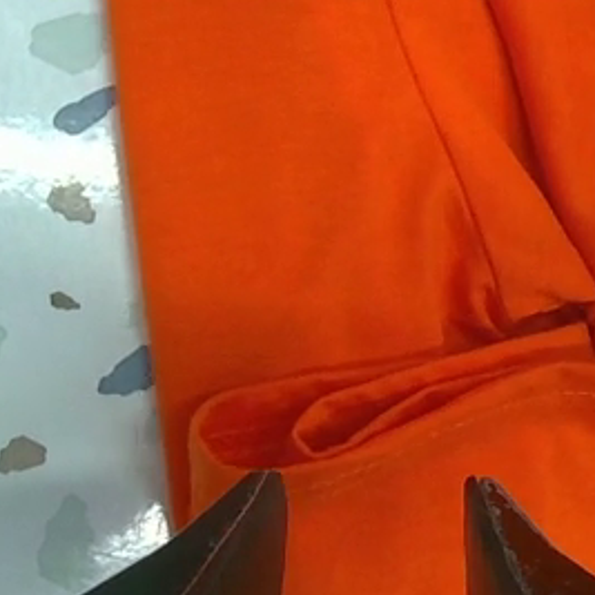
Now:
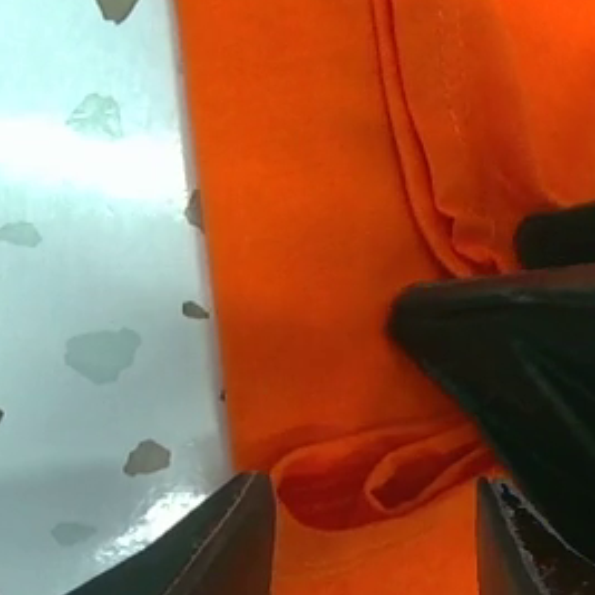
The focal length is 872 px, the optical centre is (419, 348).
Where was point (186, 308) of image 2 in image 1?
[54, 299]
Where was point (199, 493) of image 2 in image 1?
[79, 489]
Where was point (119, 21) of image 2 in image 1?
out of view
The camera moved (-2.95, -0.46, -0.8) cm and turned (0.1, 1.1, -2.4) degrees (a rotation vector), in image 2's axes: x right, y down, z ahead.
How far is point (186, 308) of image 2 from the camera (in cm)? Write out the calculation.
Match in image 1: (54, 299)
Lens distortion: small
Corrected for the turn = (54, 299) rotated by (-0.1, -1.1, 2.4) degrees = (37, 284)
Shift in x = 37 − 186 = -149 px
Pixels from centre = 37 − 419 = -382 px
Depth = (focal length × move right − pixels from centre × move ahead) / shift = (872 × (-2.95) − (-382) × (-0.8)) / (-149) = (-2572.4 − 305.6) / (-149) = -2878 / (-149) = 19.3 cm
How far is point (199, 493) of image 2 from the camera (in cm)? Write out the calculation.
Match in image 1: (79, 489)
Lens distortion: small
Corrected for the turn = (79, 489) rotated by (-0.1, -1.1, 2.4) degrees = (54, 477)
Shift in x = 54 − 199 = -145 px
Pixels from centre = 54 − 419 = -365 px
Depth = (focal length × move right − pixels from centre × move ahead) / shift = (872 × (-2.95) − (-365) × (-0.8)) / (-145) = (-2572.4 − 292) / (-145) = -2864.4 / (-145) = 19.8 cm
